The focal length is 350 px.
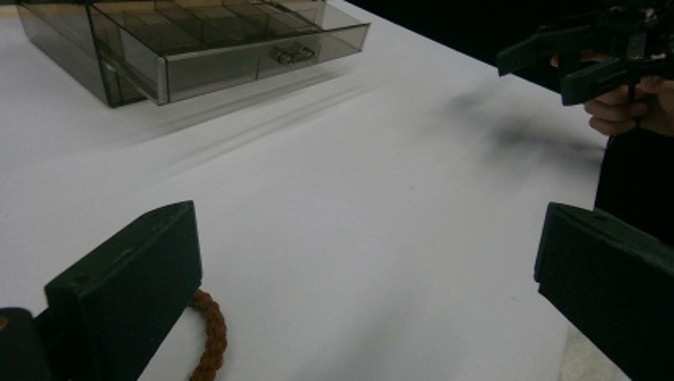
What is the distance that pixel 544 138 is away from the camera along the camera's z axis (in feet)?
1.288

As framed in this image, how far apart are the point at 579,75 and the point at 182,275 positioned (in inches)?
11.56

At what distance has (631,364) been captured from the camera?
2.59 inches

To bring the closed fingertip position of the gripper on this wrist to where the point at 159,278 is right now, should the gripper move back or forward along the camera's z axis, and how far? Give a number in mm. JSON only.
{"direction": "back", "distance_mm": 42}

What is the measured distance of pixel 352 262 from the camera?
20.4 centimetres

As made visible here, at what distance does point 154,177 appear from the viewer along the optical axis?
21.8 centimetres

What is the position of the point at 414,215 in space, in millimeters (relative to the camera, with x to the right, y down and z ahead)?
(55, 17, 247)

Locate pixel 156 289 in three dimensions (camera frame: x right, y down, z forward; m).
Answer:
(-0.037, 0.020, 0.070)

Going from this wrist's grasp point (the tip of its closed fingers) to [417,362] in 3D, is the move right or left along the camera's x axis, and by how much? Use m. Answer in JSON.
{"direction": "right", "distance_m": 0.030}

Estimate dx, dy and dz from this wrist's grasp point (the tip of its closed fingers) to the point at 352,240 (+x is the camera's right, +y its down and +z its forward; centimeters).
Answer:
(0.0, 2.4, 10.3)

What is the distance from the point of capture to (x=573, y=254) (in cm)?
7.6

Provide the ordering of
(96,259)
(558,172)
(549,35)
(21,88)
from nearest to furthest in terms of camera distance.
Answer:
1. (96,259)
2. (21,88)
3. (549,35)
4. (558,172)

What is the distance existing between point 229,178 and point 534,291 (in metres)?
0.212

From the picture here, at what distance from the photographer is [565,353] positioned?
189 millimetres

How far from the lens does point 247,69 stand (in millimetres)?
249

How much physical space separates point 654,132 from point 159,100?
439 millimetres

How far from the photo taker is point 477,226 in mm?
253

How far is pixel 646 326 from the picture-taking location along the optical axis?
2.46 inches

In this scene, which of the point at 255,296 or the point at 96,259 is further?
the point at 255,296

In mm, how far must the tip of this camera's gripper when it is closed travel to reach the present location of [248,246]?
105

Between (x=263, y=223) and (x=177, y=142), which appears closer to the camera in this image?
(x=263, y=223)

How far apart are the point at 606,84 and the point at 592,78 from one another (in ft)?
0.045

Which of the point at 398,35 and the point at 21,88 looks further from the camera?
the point at 398,35

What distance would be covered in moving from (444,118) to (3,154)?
0.360 meters

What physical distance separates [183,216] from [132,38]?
0.180 m

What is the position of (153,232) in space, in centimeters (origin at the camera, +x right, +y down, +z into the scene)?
(-3.8, 0.9, 7.1)

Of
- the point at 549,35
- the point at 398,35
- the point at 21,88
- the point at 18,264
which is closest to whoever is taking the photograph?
the point at 18,264
